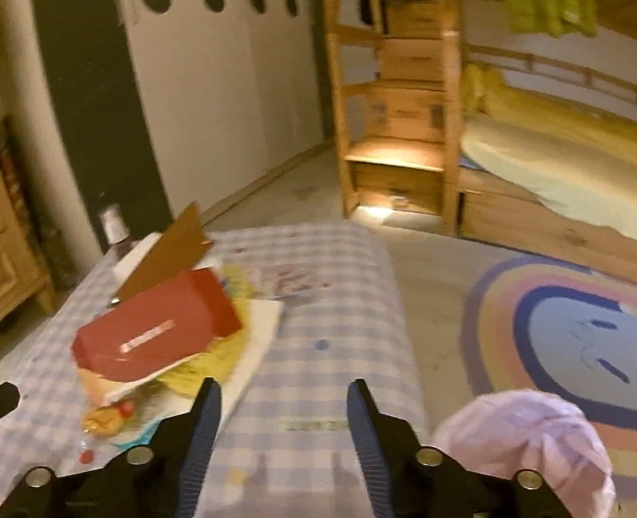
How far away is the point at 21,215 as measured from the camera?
1.08 m

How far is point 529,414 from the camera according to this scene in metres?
0.41

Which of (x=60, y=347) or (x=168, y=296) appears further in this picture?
(x=60, y=347)

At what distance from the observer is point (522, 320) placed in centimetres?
91.0

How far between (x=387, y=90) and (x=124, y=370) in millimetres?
1604

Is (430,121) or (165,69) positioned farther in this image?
(430,121)

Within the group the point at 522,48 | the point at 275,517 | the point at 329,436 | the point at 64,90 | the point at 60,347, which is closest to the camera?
the point at 275,517

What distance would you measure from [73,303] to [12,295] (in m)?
0.89

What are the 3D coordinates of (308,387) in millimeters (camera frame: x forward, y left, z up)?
(282, 7, -107)

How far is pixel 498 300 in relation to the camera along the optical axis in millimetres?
997

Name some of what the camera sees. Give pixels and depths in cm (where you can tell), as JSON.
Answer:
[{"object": "brown card", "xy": [170, 251], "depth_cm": 32.6}, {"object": "striped oval rug", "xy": [621, 348]}, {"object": "checked tablecloth", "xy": [324, 314], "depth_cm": 36.1}, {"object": "small bottle", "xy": [113, 226], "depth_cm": 47.5}, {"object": "red paper envelope", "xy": [159, 331], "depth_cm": 27.9}, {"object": "pale pink bag", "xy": [535, 445], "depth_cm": 40.6}]

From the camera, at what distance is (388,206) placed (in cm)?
156.9

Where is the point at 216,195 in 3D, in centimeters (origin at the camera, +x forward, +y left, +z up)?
(166.8, 49.2, 31.8)

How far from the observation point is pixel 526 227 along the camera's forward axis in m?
1.16

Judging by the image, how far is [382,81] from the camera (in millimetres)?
1676

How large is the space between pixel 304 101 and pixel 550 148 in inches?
62.86

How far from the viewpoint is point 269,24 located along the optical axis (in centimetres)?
173.9

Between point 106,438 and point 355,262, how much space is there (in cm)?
34.8
